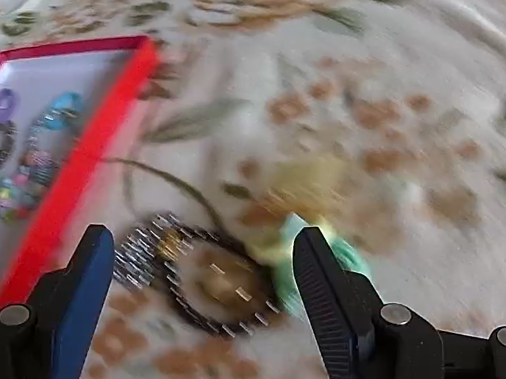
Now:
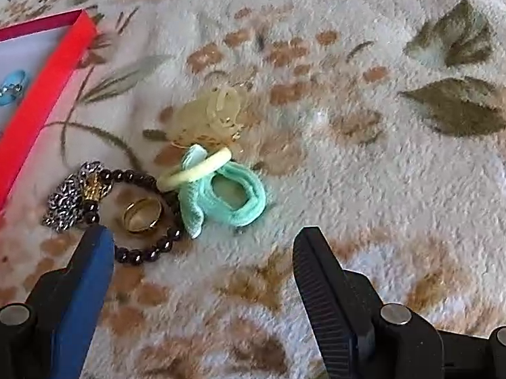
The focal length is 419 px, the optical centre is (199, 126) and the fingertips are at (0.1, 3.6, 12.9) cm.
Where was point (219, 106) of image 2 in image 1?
[320, 175]
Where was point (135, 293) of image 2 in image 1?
[225, 367]
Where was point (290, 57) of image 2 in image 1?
[379, 120]
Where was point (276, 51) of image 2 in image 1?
[364, 110]
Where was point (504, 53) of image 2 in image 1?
out of view
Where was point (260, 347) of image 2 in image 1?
out of view
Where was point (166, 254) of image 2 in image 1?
[259, 328]
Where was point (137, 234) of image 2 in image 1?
[224, 303]
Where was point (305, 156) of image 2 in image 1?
[402, 233]
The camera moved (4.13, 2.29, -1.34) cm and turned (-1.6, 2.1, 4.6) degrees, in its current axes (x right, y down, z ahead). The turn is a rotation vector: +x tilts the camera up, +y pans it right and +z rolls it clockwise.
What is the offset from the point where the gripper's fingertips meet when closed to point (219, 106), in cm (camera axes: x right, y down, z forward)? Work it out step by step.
Match in image 1: (320, 175)
Lens distortion: small
With the camera's turn undone = (320, 175) rotated by (1.6, -2.1, -4.6) degrees = (306, 154)
Parallax in x = 306 - 219 = 87 px
Pixels from centre = 306 - 199 = 107 px
Depth = (focal length * move right - pixels from centre * move ahead) / parallax = (419 * 4.13 - 107 * (-1.34)) / 87 = (1730.47 - (-143.38)) / 87 = 1873.85 / 87 = 21.5 cm
Right of the camera = (x - centre x) * depth / focal length = (219 - 199) * 21.5 / 419 = 1.0 cm
Down from the camera = (y - centre y) * depth / focal length = (106 - 126) * 21.5 / 419 = -1.0 cm
From the fingertips = (right, down, depth) - fingertips = (1.0, -1.0, 21.5) - (0.1, 3.6, 12.9) = (0.9, -4.6, 8.6) cm
Between the fingers? no
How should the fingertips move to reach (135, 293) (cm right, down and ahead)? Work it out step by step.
Match in image 1: (225, 367)
Lens distortion: too large to triangulate
Depth by eye ≈ 17.3 cm
Right of the camera ≈ -2.8 cm
Down from the camera ≈ 7.4 cm
From the fingertips = (right, down, depth) - fingertips = (-2.8, 7.4, 17.3) - (0.1, 3.6, 12.9) = (-2.9, 3.8, 4.4) cm
Between the fingers? no
